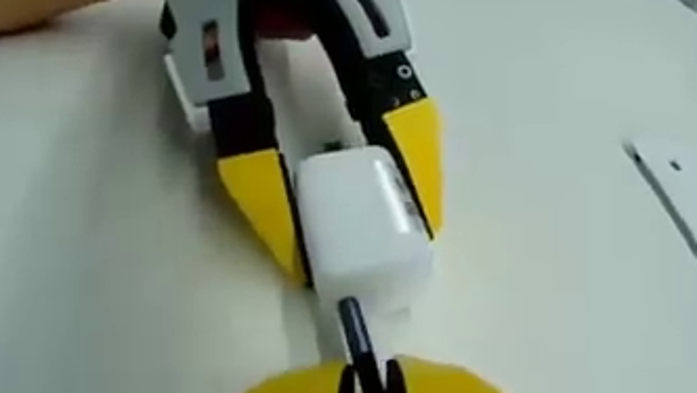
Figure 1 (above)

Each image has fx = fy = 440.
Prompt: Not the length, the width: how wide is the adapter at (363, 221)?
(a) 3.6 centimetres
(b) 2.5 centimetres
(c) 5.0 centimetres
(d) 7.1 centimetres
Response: a

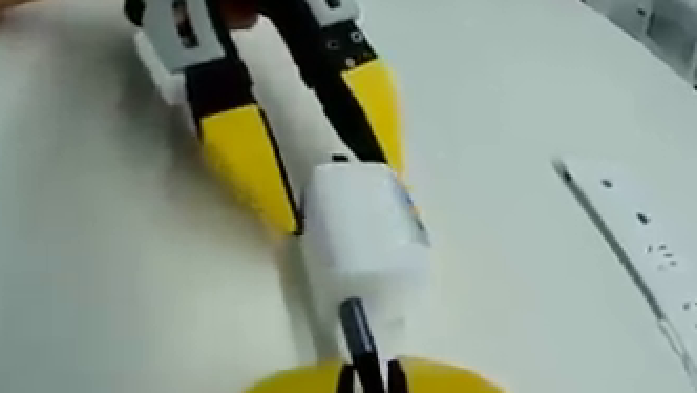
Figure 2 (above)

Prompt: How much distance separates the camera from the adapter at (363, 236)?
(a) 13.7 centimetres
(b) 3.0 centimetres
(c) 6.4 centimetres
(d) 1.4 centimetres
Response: a

